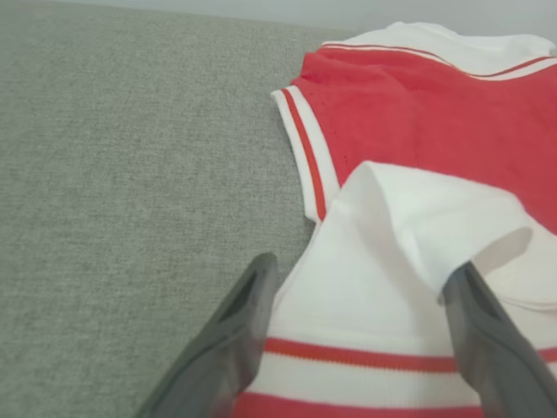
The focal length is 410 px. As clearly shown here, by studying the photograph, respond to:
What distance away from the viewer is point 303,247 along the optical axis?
0.14 m

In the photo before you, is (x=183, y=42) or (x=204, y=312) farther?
(x=183, y=42)

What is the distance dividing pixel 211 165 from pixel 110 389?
0.09 metres

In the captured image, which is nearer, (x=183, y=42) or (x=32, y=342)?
(x=32, y=342)

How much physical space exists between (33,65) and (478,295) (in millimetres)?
222

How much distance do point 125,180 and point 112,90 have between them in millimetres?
60

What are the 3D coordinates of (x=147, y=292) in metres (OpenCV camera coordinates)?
(-0.040, 0.026, 0.131)

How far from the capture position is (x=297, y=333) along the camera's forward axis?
0.12 meters

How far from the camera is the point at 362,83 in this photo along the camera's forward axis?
0.686ft

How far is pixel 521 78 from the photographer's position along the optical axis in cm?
24.1

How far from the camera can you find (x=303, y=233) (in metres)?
0.15

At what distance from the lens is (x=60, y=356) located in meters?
0.12

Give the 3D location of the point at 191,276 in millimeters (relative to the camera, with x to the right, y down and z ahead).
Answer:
(-27, 22, 135)

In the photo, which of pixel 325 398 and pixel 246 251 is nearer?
pixel 325 398

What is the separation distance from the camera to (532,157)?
19.1 centimetres

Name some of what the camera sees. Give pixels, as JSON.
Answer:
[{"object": "white sleeve", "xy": [405, 229]}]

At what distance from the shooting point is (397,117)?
192 millimetres

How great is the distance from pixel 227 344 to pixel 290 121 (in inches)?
4.85
